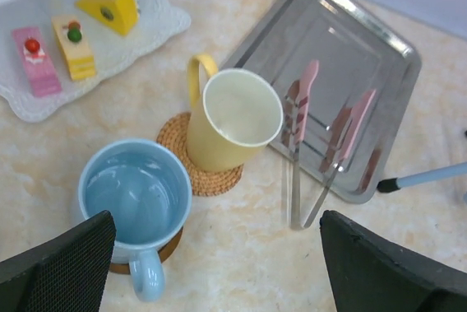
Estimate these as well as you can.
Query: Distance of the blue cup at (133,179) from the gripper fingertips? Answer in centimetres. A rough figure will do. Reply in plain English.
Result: The distance separating the blue cup at (133,179) from the fingertips is 22 centimetres.
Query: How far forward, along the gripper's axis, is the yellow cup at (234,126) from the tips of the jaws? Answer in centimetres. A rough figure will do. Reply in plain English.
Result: Looking down the gripper's axis, the fingertips are behind the yellow cup at (234,126) by 23 centimetres.
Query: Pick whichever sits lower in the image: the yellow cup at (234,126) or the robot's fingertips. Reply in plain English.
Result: In the image, the robot's fingertips appear lower than the yellow cup at (234,126).
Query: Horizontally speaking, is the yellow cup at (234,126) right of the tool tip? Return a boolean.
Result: true
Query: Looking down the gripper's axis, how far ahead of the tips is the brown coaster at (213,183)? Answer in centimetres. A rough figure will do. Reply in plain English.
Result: Measured along the approach axis, the fingertips are short of the brown coaster at (213,183) by 17 centimetres.
